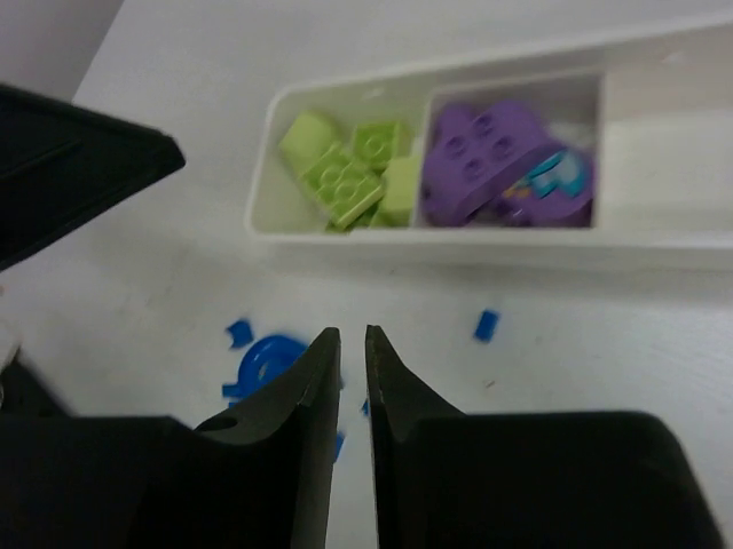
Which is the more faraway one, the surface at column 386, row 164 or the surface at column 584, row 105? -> surface at column 386, row 164
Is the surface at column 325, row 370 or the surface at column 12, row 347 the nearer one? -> surface at column 325, row 370
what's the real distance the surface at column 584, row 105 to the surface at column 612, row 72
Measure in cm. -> 2.5
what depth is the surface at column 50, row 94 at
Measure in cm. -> 54.5
